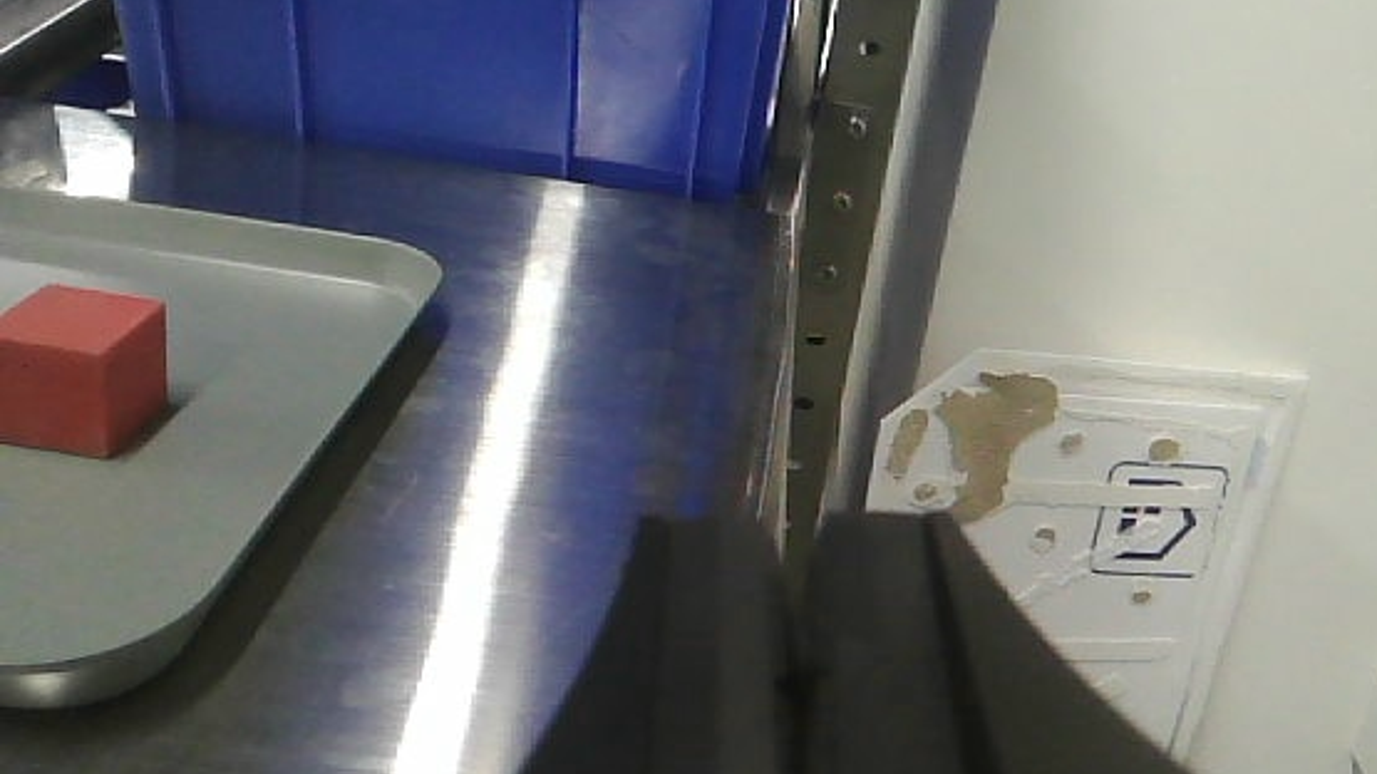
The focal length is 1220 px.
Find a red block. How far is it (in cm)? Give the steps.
Position in the image: (83, 368)
Opposite edges: (84, 289), (84, 455)
Apparent size = 455 − 289 = 166 px
Physical size ≈ 4.9 cm
Depth = focal length × physical size / apparent size = 1220 × 4.9 / 166 = 36.0 cm
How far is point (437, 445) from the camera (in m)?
0.388
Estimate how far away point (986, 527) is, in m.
0.909
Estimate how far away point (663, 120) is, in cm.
61.1
